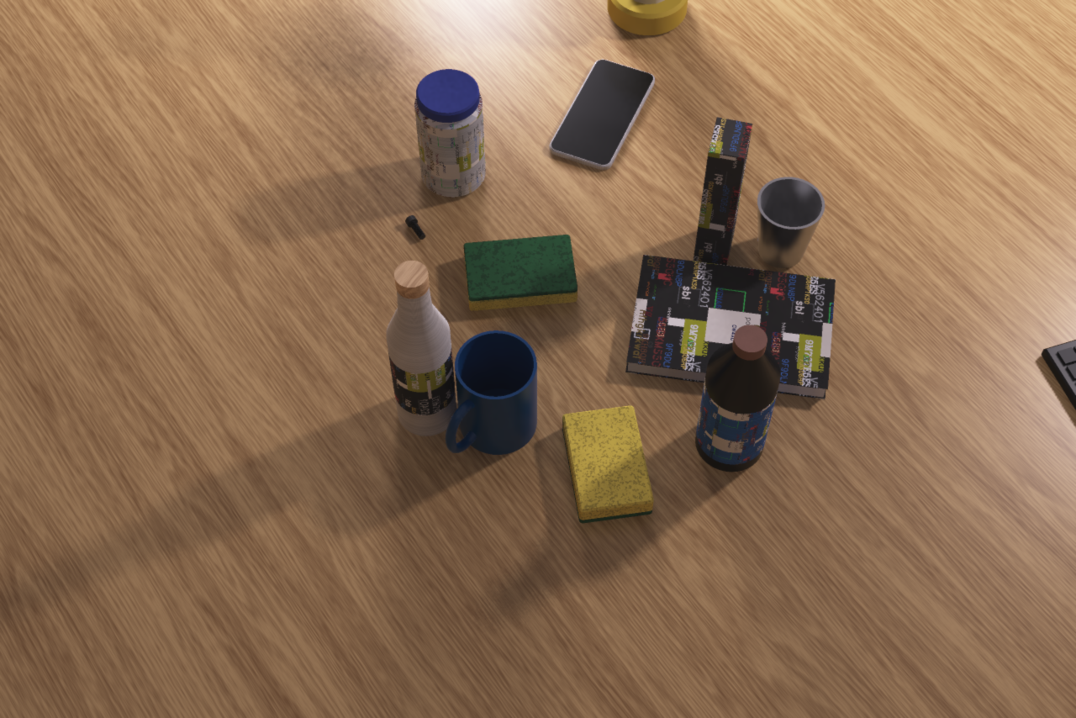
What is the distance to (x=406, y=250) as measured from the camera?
1655mm

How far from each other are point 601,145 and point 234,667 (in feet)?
2.341

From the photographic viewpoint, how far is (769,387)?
1.398 m

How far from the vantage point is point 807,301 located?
1594mm

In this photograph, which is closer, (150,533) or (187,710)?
(187,710)

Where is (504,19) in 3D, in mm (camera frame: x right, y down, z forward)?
(-40, -411, 1849)

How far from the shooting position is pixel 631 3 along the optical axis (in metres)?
1.814

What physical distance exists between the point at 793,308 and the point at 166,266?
26.36 inches

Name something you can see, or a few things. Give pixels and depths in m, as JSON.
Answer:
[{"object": "book", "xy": [722, 303], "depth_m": 1.592}]

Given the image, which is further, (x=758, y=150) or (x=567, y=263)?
(x=758, y=150)

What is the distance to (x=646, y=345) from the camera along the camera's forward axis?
1563mm

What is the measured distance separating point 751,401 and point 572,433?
194 millimetres

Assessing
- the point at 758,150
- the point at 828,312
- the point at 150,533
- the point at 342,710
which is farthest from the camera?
the point at 758,150

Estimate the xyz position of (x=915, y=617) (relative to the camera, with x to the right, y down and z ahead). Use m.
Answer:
(0.350, 0.240, 1.418)

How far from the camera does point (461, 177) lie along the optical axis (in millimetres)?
1664

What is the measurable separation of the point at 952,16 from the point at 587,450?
30.34 inches

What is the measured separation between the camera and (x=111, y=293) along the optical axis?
1623 mm

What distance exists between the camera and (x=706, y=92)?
1782 millimetres
